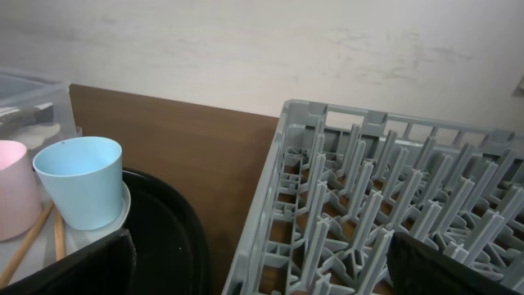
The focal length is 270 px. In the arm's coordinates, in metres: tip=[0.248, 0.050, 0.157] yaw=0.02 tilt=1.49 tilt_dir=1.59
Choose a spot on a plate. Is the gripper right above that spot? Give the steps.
Plate: at (41, 256)
Spot straight below the gripper: below the image
Error right in the image ≈ -0.208 m
Error up in the image ≈ 0.108 m
Image right, in the arm's axes = (cos(yaw), sin(yaw)) = (cos(0.02), sin(0.02)) = (1.000, 0.020)
Image up, in the arm's axes = (-sin(yaw), cos(yaw)) = (-0.020, 1.000)
Move = error right × image right + error up × image up = -0.208 × (1.000, 0.020) + 0.108 × (-0.020, 1.000) = (-0.210, 0.104) m
Goal = tip + move = (0.248, 0.050) + (-0.210, 0.104) = (0.038, 0.154) m
Distance to move = √((-0.210)² + 0.104²) = 0.234 m
Lined up (within 0.02 m)? 0.234 ≥ 0.02, so no
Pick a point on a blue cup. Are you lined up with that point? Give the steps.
Blue cup: at (77, 165)
Spot straight below the gripper: below the image
Error right in the image ≈ -0.196 m
Error up in the image ≈ 0.176 m
Image right, in the arm's axes = (cos(yaw), sin(yaw)) = (cos(0.02), sin(0.02)) = (1.000, 0.020)
Image up, in the arm's axes = (-sin(yaw), cos(yaw)) = (-0.020, 1.000)
Move = error right × image right + error up × image up = -0.196 × (1.000, 0.020) + 0.176 × (-0.020, 1.000) = (-0.200, 0.172) m
Goal = tip + move = (0.248, 0.050) + (-0.200, 0.172) = (0.048, 0.222) m
Distance to move = √((-0.200)² + 0.172²) = 0.264 m
Lined up (within 0.02 m)? 0.264 ≥ 0.02, so no
